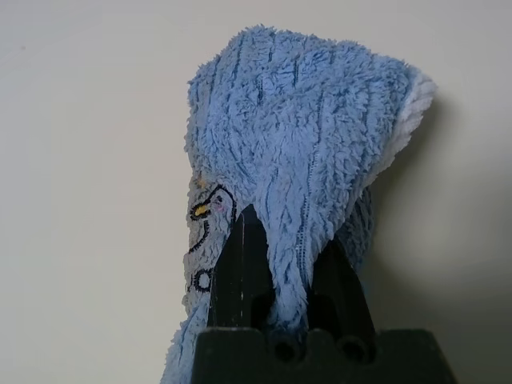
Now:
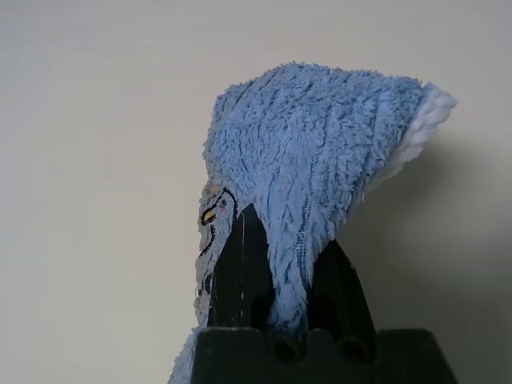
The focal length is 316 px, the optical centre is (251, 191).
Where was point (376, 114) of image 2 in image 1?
moved
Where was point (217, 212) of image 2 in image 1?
moved
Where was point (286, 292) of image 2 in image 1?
moved
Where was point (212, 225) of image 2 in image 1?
moved
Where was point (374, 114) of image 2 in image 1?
moved
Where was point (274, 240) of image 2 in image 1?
moved
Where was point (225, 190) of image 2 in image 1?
moved
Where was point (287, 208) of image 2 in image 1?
moved
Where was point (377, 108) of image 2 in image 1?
moved
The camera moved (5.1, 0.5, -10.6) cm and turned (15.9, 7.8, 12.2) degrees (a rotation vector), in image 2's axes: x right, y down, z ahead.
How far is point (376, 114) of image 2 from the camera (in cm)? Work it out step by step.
Same point in image 1: it moved, so can't triangulate
Depth ≈ 9.4 cm
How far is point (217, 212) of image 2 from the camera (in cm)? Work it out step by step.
Same point in image 1: it moved, so can't triangulate
Depth ≈ 12.1 cm
